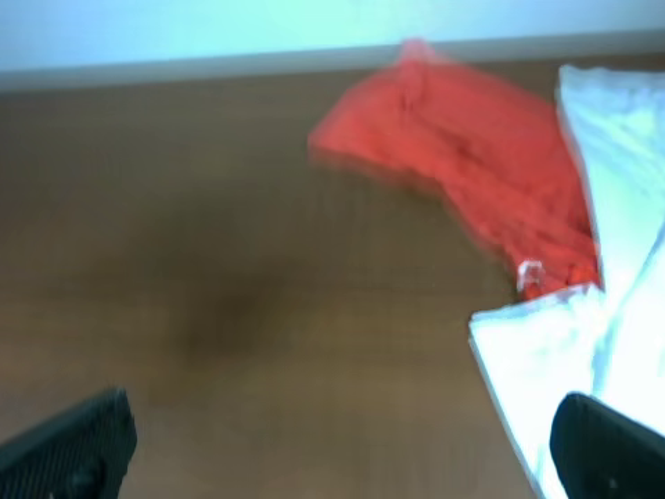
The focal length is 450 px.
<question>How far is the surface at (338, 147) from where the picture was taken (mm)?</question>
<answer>Around 562mm.</answer>
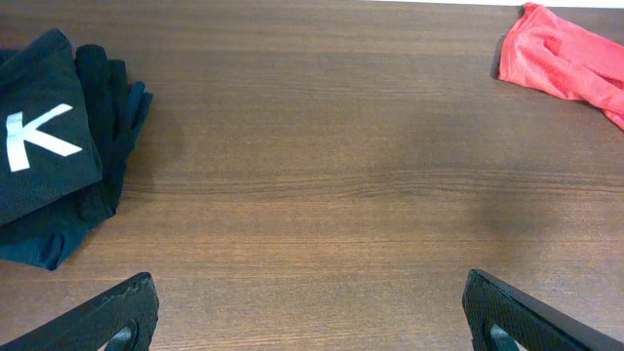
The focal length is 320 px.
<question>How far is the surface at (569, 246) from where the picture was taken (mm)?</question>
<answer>Around 413mm.</answer>
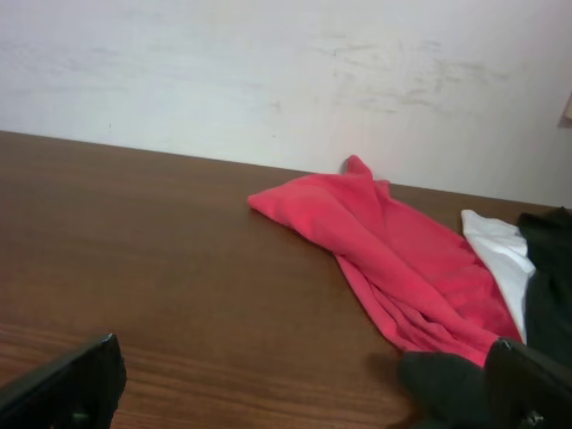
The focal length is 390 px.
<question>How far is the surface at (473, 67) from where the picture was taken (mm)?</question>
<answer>Around 523mm.</answer>
